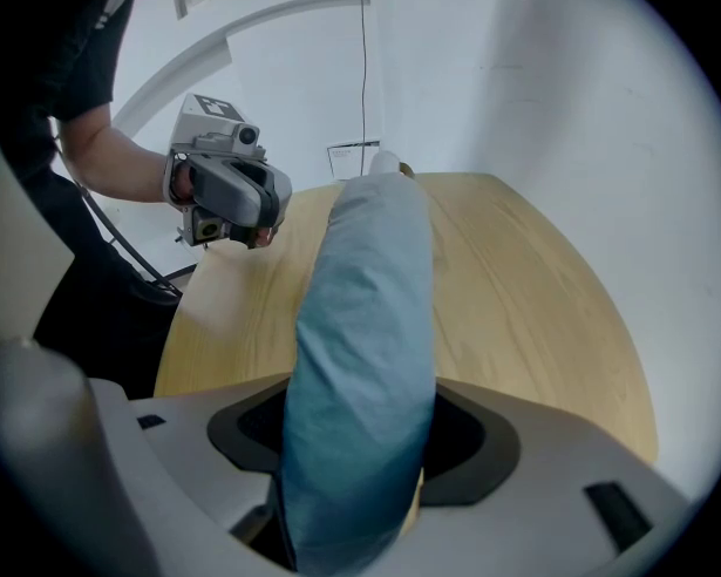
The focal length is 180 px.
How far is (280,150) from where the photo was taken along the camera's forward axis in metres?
0.816

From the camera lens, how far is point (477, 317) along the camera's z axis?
5.78 inches

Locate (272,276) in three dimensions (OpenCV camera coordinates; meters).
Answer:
(-0.108, -0.015, 0.205)

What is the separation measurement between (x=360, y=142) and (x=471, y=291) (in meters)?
1.052

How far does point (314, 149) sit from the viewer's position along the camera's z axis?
2.757ft

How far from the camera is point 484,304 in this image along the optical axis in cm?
15.3

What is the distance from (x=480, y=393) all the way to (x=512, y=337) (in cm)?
11.8

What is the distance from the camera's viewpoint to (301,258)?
216 millimetres

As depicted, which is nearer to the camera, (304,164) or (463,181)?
(463,181)

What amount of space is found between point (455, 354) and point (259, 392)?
0.140 meters

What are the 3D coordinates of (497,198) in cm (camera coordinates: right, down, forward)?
(25.8, -17.0, 26.2)

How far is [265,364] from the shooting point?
5.64 inches

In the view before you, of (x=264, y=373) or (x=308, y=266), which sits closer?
(x=264, y=373)

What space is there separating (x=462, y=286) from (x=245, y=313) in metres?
0.235

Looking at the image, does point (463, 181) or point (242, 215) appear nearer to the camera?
point (242, 215)

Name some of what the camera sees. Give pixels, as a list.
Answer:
- umbrella [371, 297]

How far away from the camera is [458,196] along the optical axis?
0.272 metres

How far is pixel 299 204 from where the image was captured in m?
0.305
